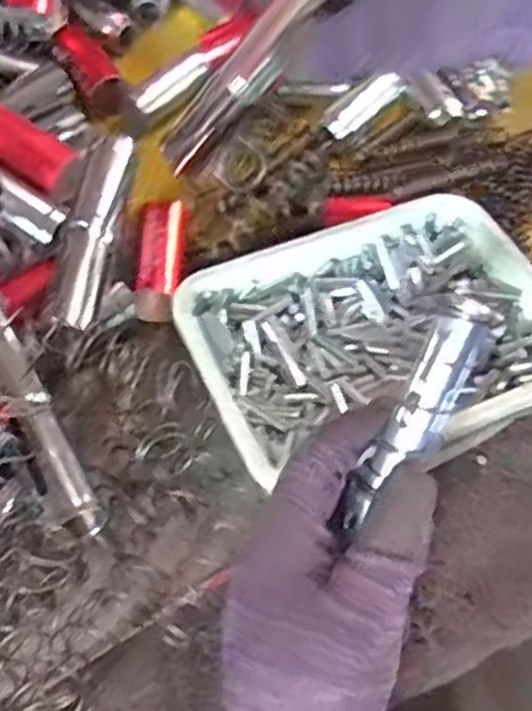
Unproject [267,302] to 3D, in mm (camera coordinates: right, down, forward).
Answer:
(1, -27, 406)

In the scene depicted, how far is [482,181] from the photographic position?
17.94 inches

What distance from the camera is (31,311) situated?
371mm

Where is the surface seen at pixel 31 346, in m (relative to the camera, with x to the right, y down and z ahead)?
(-0.108, -0.004, 0.356)

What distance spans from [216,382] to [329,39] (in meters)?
0.159

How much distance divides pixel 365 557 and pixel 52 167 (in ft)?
0.892

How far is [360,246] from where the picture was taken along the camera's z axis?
0.421 m

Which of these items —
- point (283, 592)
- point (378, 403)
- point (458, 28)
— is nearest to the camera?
point (283, 592)

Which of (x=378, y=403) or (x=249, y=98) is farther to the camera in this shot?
(x=249, y=98)

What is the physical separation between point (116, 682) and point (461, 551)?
0.531 feet

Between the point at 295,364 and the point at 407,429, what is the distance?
0.370 feet

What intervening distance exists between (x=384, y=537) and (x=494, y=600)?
0.114 m

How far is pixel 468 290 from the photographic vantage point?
1.338 feet

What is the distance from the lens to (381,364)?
39.8cm

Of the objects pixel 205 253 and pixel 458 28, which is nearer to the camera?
pixel 458 28

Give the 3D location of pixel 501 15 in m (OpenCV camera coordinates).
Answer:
(0.093, -0.135, 0.317)

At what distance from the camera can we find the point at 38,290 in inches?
14.91

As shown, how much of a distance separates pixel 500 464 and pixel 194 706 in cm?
18.2

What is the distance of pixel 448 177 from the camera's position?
1.480ft

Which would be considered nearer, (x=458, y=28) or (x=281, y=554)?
(x=281, y=554)

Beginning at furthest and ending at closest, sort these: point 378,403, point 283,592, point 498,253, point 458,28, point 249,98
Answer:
point 498,253 > point 249,98 > point 458,28 > point 378,403 > point 283,592

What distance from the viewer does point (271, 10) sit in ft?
1.140

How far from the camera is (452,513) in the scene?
37.0cm
